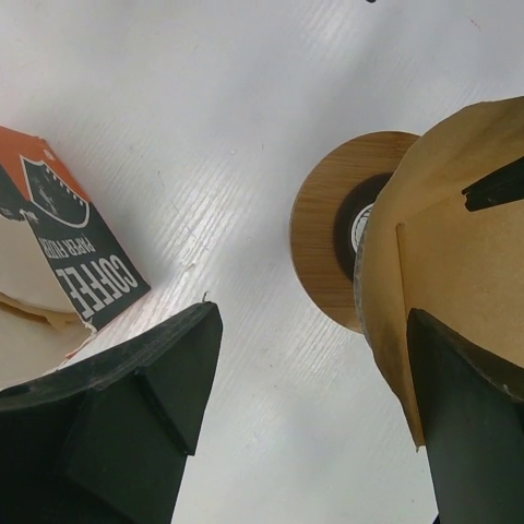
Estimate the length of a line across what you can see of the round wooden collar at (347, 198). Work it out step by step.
Physical span ≈ 8.3 cm
Edge pixels: (316, 304), (366, 135)
Span in pixels = √((366 − 316)² + (304 − 135)²) = 176 px
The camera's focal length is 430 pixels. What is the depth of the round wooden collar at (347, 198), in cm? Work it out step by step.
Depth = focal length × physical span ÷ span in pixels = 430 × 8.3 ÷ 176 = 20.3 cm
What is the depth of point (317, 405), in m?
0.360
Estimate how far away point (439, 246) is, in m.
0.157
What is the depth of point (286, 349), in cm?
35.0
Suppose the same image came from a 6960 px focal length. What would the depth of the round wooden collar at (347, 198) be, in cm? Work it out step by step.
Depth = focal length × physical span ÷ span in pixels = 6960 × 8.3 ÷ 176 = 328.2 cm
